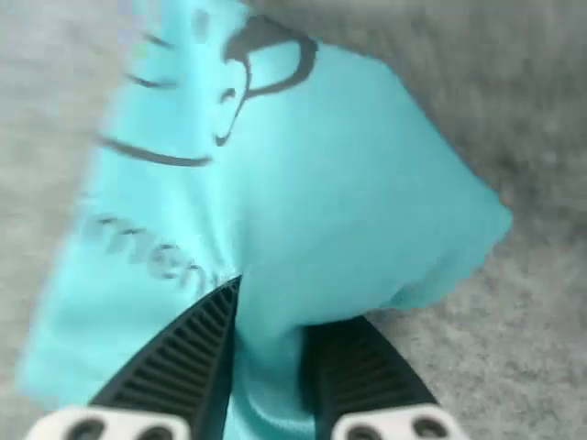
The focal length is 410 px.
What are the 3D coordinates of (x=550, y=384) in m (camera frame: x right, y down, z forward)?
(0.087, 0.058, 0.146)

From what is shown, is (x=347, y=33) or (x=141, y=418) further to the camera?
(x=347, y=33)

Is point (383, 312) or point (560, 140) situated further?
point (383, 312)

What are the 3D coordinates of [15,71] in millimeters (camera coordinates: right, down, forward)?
(-122, -63, 175)

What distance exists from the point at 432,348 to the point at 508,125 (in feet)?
0.27

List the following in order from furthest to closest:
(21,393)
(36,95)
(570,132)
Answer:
(21,393)
(36,95)
(570,132)

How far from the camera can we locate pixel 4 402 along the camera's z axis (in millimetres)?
208

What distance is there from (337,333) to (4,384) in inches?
7.62

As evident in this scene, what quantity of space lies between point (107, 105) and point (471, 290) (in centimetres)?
15.7

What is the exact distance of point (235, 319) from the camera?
11.5cm

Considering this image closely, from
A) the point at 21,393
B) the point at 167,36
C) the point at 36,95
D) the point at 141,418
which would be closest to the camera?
the point at 141,418

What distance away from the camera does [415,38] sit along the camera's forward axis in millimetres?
137

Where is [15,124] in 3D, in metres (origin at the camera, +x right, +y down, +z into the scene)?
(-0.125, -0.042, 0.179)

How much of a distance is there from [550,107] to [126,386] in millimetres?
142

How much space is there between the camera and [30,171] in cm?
18.2

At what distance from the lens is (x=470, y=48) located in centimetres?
13.4

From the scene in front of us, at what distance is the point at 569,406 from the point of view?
0.476 ft

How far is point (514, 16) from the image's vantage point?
12.9 cm

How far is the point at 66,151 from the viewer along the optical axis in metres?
0.18

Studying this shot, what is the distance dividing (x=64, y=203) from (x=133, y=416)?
137mm

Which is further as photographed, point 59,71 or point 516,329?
point 59,71

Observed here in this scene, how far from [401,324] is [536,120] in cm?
8.3

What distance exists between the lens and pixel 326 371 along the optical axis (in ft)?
0.30
